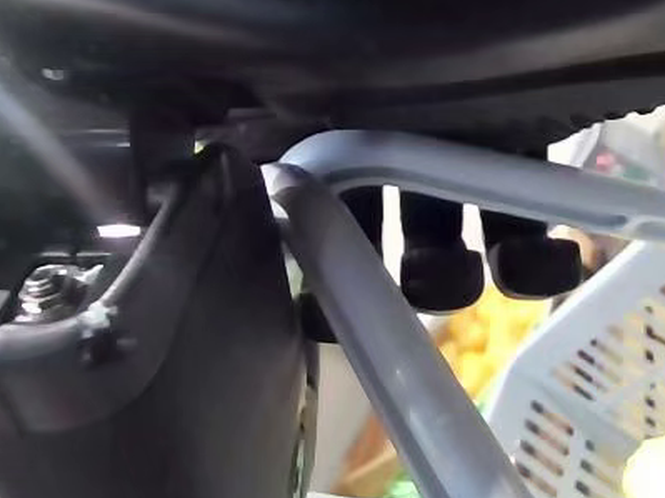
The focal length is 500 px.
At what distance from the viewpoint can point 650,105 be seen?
7.4 centimetres

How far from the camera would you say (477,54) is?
6.3 cm

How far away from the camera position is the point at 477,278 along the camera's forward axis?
12.3 cm

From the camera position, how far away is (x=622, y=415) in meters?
0.324

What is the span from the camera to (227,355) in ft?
0.216

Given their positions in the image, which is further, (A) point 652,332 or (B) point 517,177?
(A) point 652,332

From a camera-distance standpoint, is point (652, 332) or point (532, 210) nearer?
point (532, 210)

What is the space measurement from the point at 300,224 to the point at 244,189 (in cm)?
1.3

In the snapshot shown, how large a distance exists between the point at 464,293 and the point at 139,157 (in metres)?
0.086

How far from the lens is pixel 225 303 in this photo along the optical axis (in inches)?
2.55

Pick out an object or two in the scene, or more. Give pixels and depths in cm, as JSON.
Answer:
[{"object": "handle", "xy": [397, 350], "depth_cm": 7.2}]

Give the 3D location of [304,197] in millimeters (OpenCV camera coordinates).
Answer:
(-5, -8, 80)

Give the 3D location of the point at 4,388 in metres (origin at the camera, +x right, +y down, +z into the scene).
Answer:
(-0.032, 0.013, 0.050)

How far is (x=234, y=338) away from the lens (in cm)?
6.7

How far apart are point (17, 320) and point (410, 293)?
3.48 inches

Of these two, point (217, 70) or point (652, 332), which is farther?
point (652, 332)

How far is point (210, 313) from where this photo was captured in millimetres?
62

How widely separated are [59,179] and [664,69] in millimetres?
80
